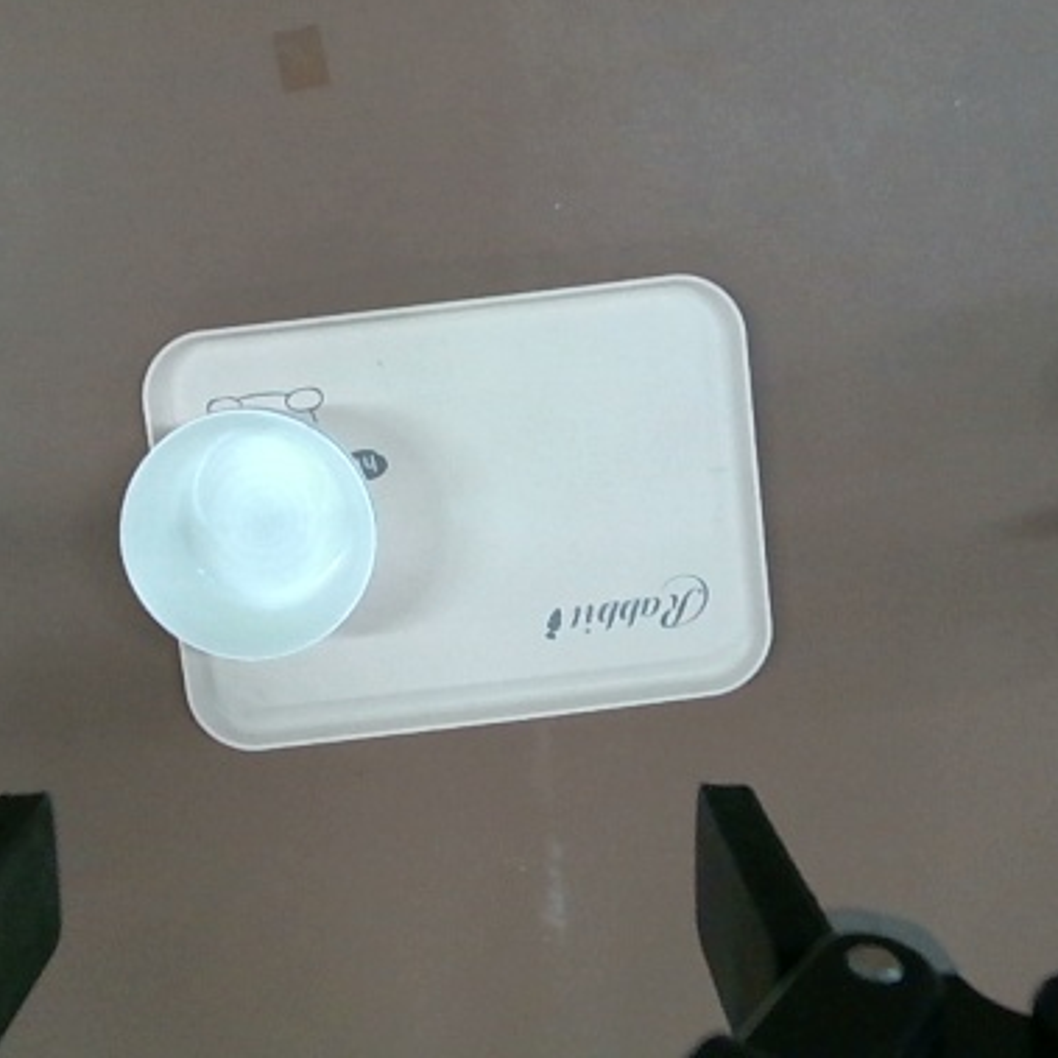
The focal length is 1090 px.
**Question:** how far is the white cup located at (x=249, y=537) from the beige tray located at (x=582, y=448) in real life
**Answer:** Roughly 17.4cm

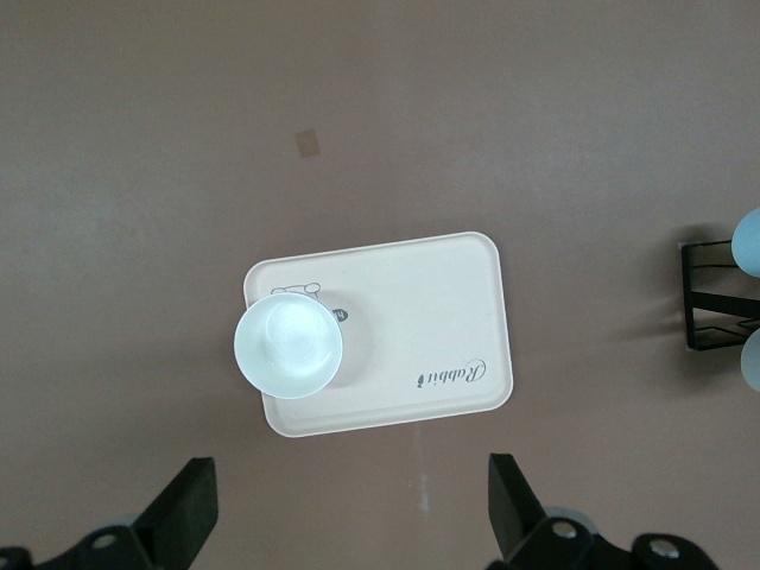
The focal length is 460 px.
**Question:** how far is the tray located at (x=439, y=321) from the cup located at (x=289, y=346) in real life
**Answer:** Roughly 18.2cm

